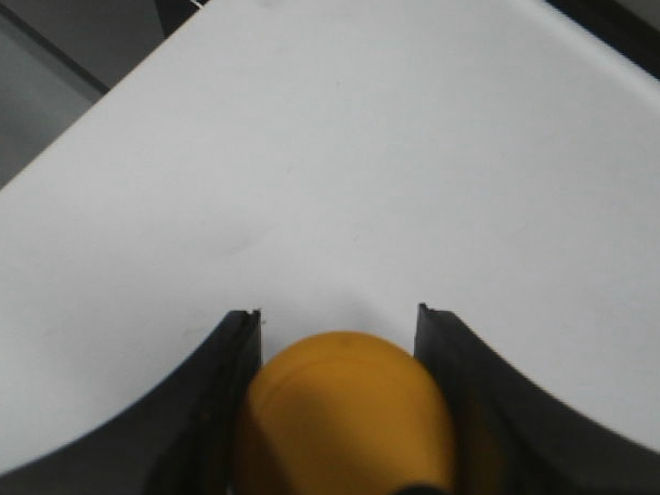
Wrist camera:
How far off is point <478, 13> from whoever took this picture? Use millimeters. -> 210 millimeters.
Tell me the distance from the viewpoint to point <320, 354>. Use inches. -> Point <320, 354> sits about 3.9 inches away.
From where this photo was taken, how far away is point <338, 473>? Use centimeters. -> 8.7 centimeters from the camera.
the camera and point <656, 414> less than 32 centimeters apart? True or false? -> true
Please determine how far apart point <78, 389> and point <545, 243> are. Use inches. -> Looks like 6.2 inches.
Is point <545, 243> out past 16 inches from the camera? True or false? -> false
